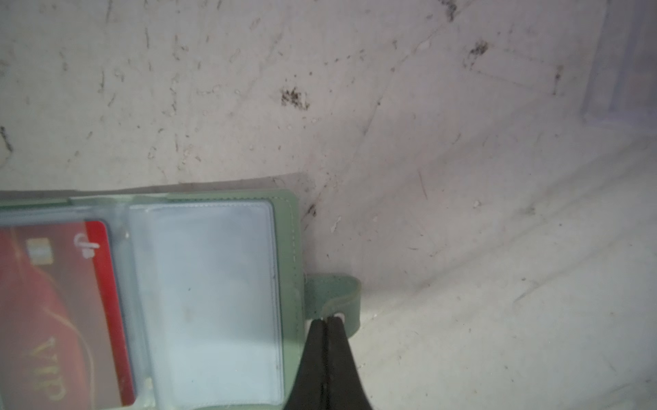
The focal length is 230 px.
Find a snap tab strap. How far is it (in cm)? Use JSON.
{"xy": [334, 291], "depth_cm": 11.9}
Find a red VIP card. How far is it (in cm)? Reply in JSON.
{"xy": [53, 312], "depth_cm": 10.7}
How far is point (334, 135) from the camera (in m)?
0.109
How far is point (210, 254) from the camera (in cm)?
10.9
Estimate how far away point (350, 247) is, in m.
0.117
